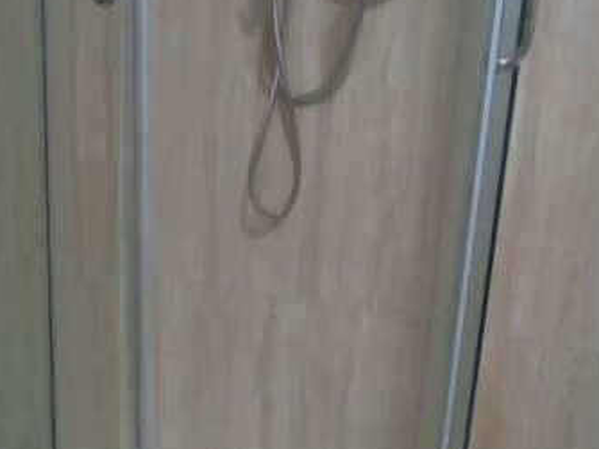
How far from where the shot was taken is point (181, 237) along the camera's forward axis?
1.484m

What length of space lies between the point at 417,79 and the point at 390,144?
0.390 feet

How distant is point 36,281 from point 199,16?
1.946ft

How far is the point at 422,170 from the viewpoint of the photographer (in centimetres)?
135.4

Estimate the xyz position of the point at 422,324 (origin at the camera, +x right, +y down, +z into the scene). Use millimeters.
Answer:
(292, 178, 1379)

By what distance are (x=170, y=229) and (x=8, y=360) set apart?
46.6 centimetres

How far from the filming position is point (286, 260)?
56.48 inches

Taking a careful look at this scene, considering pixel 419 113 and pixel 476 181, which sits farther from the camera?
pixel 419 113

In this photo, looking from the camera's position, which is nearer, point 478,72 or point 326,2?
point 478,72

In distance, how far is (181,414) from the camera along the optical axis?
5.022ft

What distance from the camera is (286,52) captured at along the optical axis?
139.3 cm

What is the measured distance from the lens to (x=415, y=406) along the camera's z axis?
4.580 feet

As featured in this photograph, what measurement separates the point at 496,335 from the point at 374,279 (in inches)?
11.59

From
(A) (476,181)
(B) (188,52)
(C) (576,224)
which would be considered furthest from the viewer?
(B) (188,52)

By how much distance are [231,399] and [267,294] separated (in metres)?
0.237

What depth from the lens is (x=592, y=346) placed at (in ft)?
4.323

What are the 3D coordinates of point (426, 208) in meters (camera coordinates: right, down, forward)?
(0.291, -0.026, 1.360)

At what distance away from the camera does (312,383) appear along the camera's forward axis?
1449mm

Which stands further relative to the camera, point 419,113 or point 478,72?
point 419,113

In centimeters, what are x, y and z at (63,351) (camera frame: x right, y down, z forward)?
(-54.8, 22.1, 133.1)

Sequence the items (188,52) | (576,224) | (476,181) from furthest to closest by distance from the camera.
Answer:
(188,52) → (576,224) → (476,181)

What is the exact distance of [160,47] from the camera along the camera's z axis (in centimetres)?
140.8

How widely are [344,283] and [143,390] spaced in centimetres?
74.9
